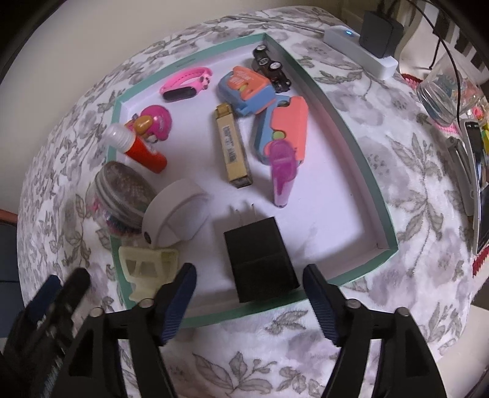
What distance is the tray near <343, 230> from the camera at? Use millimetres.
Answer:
141 mm
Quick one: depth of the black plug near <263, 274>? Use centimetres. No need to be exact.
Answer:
12 cm
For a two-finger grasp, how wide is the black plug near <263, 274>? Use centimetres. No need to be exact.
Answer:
4 cm
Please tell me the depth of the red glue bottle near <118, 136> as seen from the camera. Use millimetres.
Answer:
111 mm
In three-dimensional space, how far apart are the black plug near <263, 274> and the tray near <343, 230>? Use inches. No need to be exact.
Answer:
3 in
